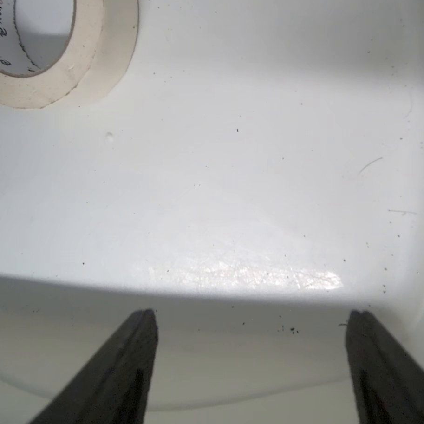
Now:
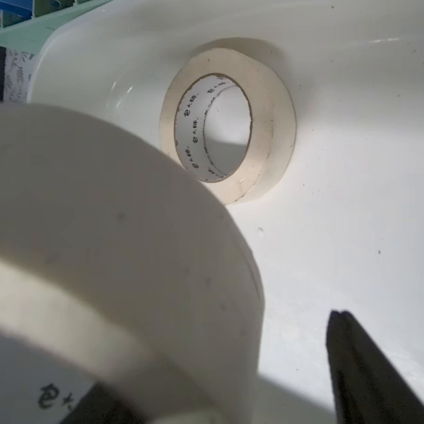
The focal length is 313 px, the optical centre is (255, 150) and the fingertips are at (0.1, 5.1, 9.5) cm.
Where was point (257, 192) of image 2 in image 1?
[96, 85]
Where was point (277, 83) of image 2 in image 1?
out of view
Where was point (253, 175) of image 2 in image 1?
[85, 57]
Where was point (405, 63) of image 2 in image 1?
out of view
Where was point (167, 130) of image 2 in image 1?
out of view
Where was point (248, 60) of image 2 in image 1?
out of view
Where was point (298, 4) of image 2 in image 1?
out of view
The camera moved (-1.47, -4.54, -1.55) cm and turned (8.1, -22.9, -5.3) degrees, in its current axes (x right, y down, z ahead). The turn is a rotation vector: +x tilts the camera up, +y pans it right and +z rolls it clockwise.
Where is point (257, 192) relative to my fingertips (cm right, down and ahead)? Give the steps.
Same point in image 1: (96, 85)
Lens distortion: small, but non-square pixels can throw off triangulation
Depth ≈ 25.5 cm
Right of the camera ≈ 0.2 cm
Down from the camera ≈ 3.1 cm
Offset = (right, down, depth) − fingertips = (0.2, 3.1, 25.5) − (0.1, 5.1, 9.5) = (0.1, -2.0, 16.0) cm
Between the fingers? no
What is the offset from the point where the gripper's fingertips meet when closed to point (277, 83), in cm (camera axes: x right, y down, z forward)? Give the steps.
Same point in image 1: out of view, so can't triangulate
Depth ≈ 24.9 cm
Right of the camera ≈ 1.8 cm
Down from the camera ≈ -5.0 cm
Offset = (right, down, depth) − fingertips = (1.8, -5.0, 24.9) − (0.1, 5.1, 9.5) = (1.7, -10.1, 15.4) cm
Between the fingers? no
